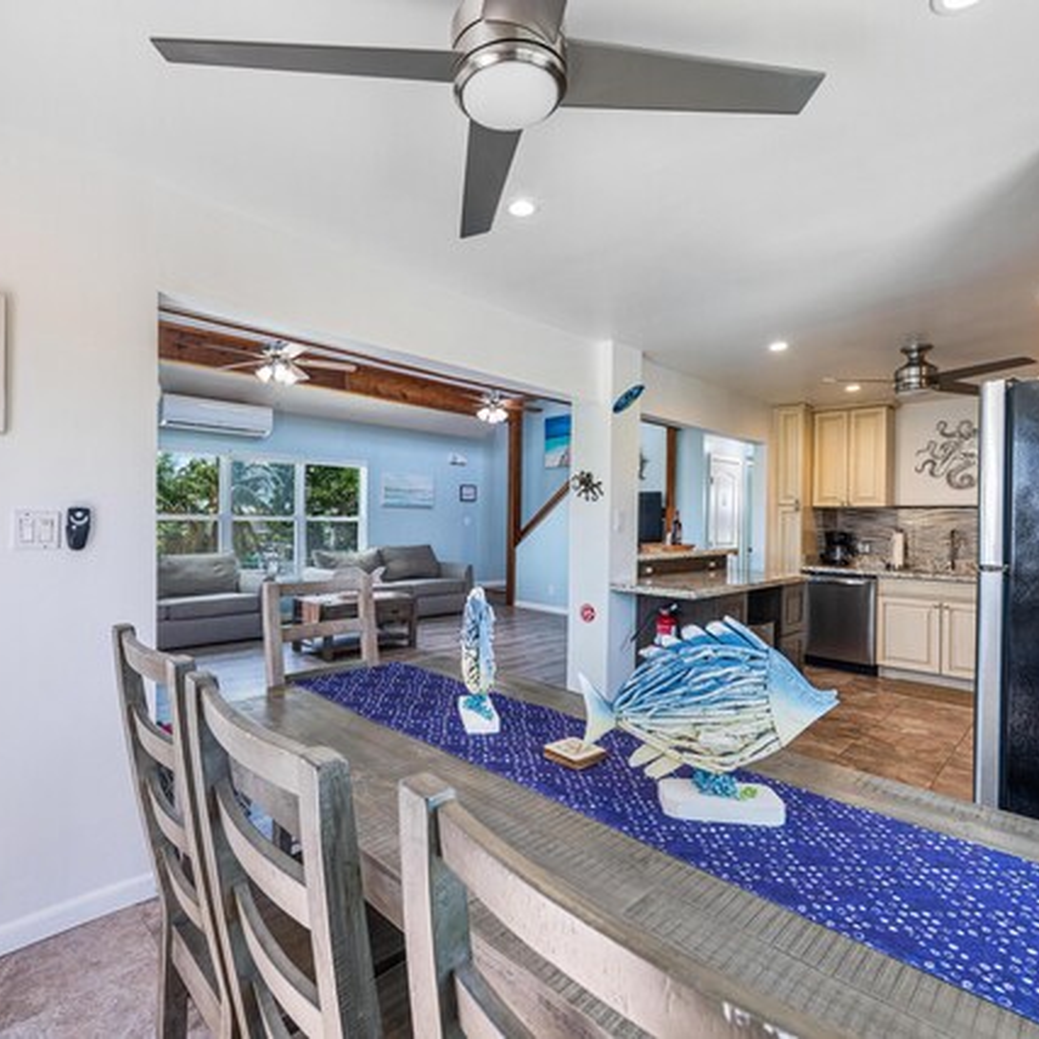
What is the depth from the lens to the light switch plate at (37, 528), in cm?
192.4
